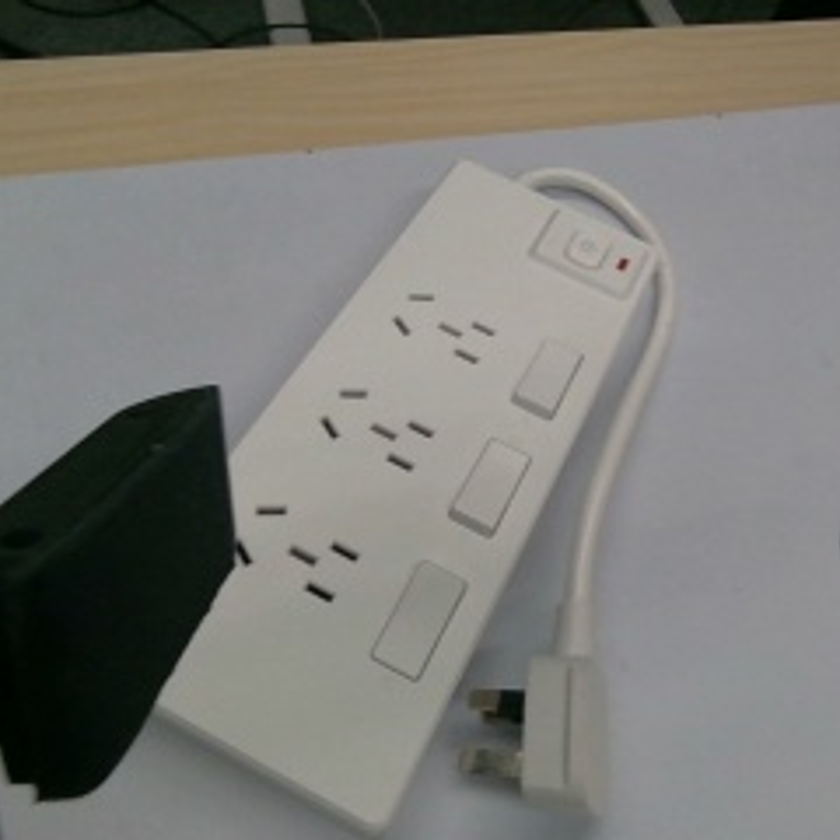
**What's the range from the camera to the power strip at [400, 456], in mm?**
The camera is separated from the power strip at [400, 456] by 223 millimetres.

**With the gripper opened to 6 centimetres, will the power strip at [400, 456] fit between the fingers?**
no

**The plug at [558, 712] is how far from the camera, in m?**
Relative to the camera, the plug at [558, 712] sits at a depth of 0.185 metres.

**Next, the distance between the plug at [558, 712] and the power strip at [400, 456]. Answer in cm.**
The power strip at [400, 456] lies at a distance from the plug at [558, 712] of about 8.3 centimetres.

